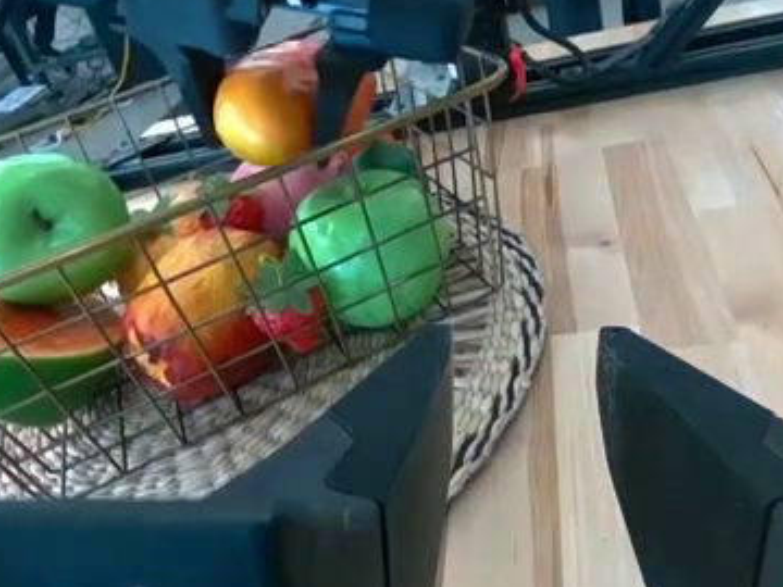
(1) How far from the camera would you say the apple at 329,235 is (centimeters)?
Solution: 34.1cm
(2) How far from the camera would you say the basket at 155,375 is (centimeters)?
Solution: 33.3cm
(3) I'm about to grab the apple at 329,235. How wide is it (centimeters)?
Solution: 6.8cm
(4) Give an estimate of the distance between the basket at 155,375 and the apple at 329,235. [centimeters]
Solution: 10.5cm
